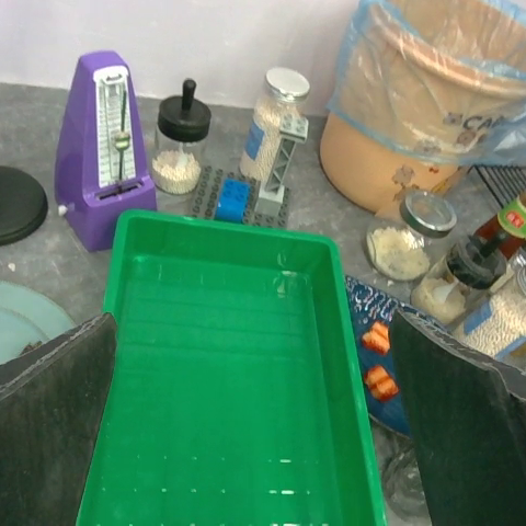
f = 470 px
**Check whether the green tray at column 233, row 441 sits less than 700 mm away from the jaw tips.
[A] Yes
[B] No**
[A] Yes

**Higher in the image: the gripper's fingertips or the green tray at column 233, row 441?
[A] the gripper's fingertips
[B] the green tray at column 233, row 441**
[A] the gripper's fingertips

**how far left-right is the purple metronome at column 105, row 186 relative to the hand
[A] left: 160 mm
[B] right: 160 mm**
[A] left: 160 mm

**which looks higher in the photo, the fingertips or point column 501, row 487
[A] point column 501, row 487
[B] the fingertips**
[B] the fingertips

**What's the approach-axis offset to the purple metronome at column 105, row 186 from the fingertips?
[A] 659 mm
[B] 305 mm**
[B] 305 mm

